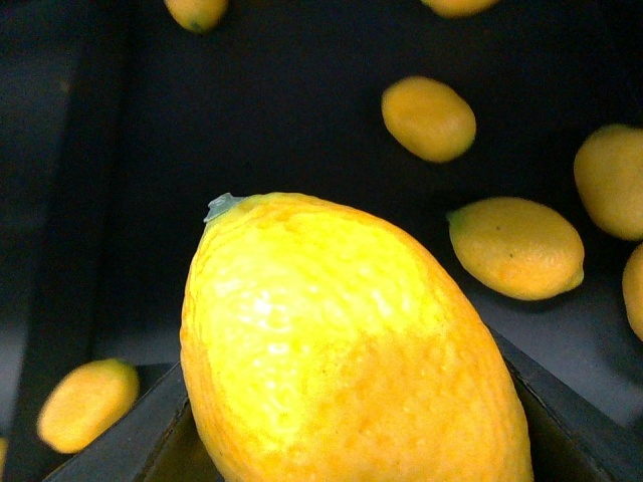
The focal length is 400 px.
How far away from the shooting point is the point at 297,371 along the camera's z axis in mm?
58

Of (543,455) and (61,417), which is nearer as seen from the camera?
(543,455)

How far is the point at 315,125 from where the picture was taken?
1.262 ft

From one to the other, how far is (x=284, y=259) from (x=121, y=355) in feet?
1.121

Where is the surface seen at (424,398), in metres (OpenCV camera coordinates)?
(0.015, 0.023, 0.059)

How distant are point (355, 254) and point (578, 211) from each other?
30.2cm

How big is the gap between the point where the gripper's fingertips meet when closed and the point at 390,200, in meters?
0.250

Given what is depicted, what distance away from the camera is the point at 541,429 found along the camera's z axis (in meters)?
0.070

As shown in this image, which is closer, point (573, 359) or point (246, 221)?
point (246, 221)

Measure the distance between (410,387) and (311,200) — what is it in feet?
0.123

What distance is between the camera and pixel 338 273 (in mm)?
63

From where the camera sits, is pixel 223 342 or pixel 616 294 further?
pixel 616 294

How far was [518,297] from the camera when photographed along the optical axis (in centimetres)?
26.3

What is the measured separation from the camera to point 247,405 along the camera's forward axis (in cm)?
5.9

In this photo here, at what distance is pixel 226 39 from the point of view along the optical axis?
45.1 centimetres

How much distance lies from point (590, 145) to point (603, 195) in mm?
43

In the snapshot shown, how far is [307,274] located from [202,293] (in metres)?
0.019

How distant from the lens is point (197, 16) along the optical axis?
43.4cm

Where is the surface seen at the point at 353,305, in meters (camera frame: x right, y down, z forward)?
(0.005, 0.009, 0.061)

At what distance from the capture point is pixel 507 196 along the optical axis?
315 millimetres

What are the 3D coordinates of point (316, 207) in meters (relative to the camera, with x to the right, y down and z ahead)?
(-0.001, -0.007, 0.073)

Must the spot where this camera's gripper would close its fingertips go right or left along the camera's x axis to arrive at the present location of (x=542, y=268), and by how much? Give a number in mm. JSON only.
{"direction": "right", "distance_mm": 130}

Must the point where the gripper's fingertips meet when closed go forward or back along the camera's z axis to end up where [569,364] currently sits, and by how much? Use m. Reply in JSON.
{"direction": "forward", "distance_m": 0.171}

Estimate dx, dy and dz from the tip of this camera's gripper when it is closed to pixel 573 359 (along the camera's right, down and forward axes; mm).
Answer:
(164, 56, 171)

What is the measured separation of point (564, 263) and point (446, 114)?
13.8cm
